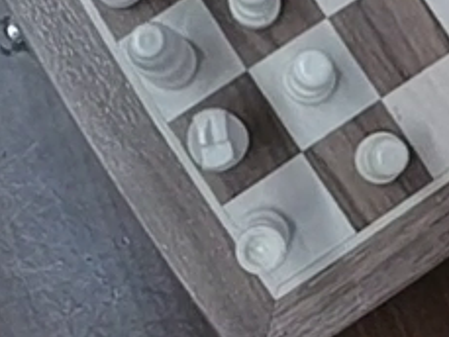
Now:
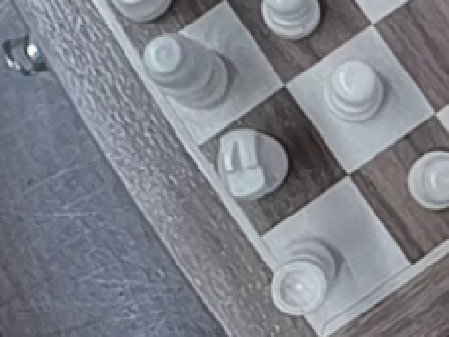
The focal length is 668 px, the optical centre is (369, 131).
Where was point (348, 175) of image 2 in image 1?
[301, 151]
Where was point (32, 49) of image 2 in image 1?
[11, 30]
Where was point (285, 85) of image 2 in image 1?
[247, 69]
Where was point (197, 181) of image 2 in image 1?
[165, 154]
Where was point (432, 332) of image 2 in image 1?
[374, 294]
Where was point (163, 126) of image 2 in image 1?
[135, 104]
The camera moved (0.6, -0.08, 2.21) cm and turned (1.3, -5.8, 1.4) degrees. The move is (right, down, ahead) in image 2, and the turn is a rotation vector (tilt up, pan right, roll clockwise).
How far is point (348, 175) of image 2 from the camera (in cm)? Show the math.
Match in image 1: (301, 151)
Lens distortion: small
Corrected for the turn = (301, 151) rotated by (-1.3, 5.8, -1.4) degrees = (370, 167)
Parallax in x = 370 - 348 = 22 px
Pixels from centre = 370 - 369 = 1 px
Depth = (focal length × move right - pixels from centre × move ahead) / parallax = (668 × 0.6 - 1 × 2.21) / 22 = (400.8 - 2.21) / 22 = 398.59 / 22 = 18.1 cm
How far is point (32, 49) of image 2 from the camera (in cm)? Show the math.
Match in image 1: (11, 30)
Lens distortion: too large to triangulate
Depth ≈ 19.2 cm
